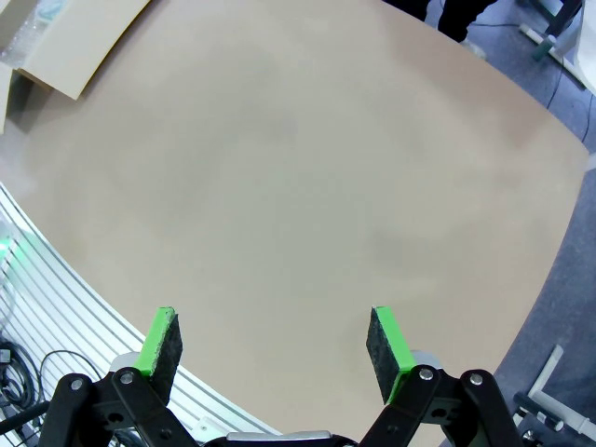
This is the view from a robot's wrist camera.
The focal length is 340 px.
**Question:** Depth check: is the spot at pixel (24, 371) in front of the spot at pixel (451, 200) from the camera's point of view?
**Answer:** Nope.

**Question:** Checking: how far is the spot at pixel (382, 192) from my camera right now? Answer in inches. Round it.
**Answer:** 16 inches.

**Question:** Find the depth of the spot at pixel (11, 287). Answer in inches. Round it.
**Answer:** 23 inches.

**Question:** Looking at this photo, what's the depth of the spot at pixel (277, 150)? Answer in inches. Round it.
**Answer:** 16 inches.

